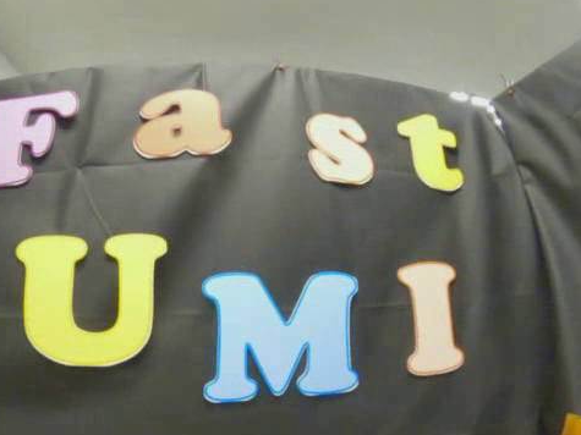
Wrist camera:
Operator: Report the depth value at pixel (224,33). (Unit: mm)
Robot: 2139 mm.
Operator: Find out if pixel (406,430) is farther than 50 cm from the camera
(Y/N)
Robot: Y.
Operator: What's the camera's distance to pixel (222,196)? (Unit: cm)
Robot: 91.3 cm.
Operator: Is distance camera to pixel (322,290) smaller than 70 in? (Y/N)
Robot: Y.
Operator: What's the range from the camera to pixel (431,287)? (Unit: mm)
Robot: 922 mm.
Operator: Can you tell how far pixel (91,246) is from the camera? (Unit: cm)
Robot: 79.3 cm.
